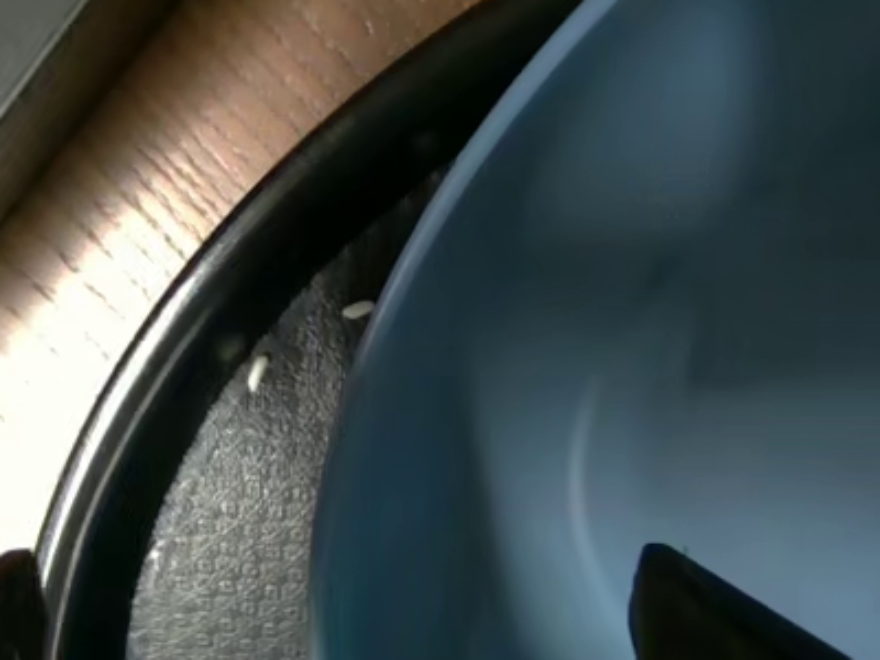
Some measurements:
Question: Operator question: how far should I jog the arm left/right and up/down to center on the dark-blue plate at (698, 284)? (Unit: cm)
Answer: Roughly 5.6 cm to the right and 3.4 cm up.

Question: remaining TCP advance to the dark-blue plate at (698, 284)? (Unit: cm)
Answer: Something like 3.4 cm.

